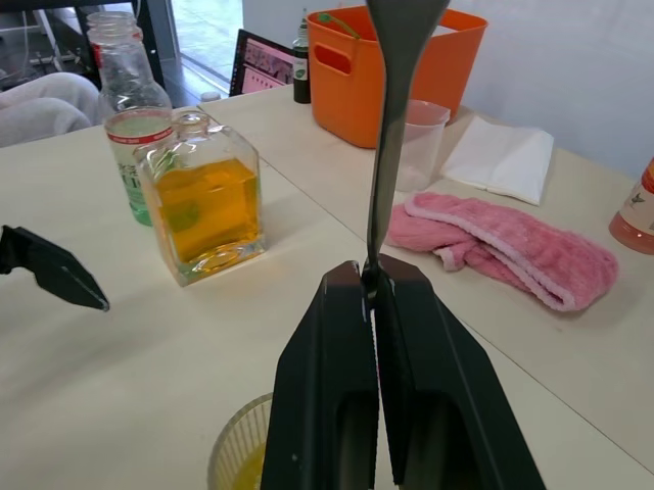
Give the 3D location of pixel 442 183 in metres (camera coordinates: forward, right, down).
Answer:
(0.516, 0.150, -0.077)

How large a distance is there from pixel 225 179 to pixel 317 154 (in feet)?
0.826

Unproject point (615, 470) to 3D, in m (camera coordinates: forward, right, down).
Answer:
(0.259, 0.188, 0.147)

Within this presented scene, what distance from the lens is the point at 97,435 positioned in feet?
0.843

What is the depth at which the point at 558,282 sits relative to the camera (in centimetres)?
35.0

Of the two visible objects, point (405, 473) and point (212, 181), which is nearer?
point (405, 473)

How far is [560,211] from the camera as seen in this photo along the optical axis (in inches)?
18.94

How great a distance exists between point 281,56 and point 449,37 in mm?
528

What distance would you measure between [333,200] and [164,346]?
0.249 m

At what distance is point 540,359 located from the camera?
1.049 feet

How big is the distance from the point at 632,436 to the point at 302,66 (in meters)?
0.611

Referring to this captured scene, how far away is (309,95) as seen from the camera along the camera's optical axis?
0.678 metres

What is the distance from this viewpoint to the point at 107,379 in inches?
11.28

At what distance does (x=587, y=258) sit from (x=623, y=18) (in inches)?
17.28

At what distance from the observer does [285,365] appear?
0.068 meters

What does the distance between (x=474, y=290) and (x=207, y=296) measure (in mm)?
243

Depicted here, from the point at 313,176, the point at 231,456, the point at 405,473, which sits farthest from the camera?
the point at 313,176

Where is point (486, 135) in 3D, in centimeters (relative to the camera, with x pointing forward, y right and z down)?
(60.0, 24.1, -16.1)

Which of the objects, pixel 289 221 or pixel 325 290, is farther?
pixel 289 221

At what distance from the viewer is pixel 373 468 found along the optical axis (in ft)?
0.208

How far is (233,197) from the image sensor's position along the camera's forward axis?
13.42 inches

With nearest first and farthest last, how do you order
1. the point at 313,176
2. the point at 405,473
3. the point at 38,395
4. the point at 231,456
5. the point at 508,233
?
the point at 405,473
the point at 231,456
the point at 38,395
the point at 508,233
the point at 313,176

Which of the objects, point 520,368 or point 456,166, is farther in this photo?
point 456,166
